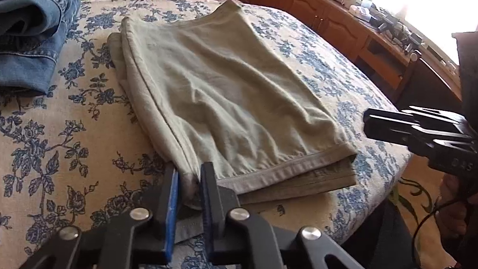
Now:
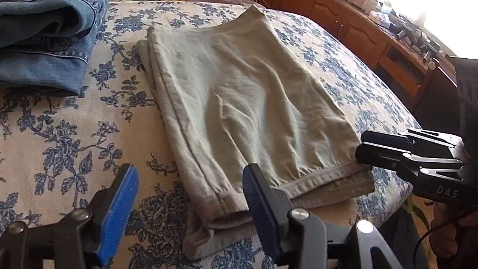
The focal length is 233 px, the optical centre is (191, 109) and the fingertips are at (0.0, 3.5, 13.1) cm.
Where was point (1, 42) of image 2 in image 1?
out of view
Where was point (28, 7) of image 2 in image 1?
out of view
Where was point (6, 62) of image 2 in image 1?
out of view
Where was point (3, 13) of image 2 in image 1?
out of view
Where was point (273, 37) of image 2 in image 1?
[249, 29]
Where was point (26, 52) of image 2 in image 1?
out of view
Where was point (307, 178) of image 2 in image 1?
[286, 165]
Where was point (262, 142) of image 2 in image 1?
[237, 132]
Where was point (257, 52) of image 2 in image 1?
[232, 44]
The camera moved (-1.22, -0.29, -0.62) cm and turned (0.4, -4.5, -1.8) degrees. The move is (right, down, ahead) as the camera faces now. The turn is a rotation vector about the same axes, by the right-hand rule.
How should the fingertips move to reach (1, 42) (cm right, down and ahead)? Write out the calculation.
Match in image 1: out of view, so can't triangulate
Depth ≈ 14.0 cm
Right of the camera ≈ -16.0 cm
Down from the camera ≈ -5.6 cm
From the fingertips = (right, down, depth) - fingertips = (-16.0, -5.6, 14.0) - (0.0, 3.5, 13.1) = (-16.0, -9.1, 0.9) cm
Would the fingertips close on that exact spot? no
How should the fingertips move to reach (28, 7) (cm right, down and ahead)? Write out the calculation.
Match in image 1: out of view, so can't triangulate
Depth ≈ 13.2 cm
Right of the camera ≈ -12.5 cm
Down from the camera ≈ -7.7 cm
From the fingertips = (right, down, depth) - fingertips = (-12.5, -7.7, 13.2) - (0.0, 3.5, 13.1) = (-12.5, -11.2, 0.1) cm
Would the fingertips close on that exact spot? no
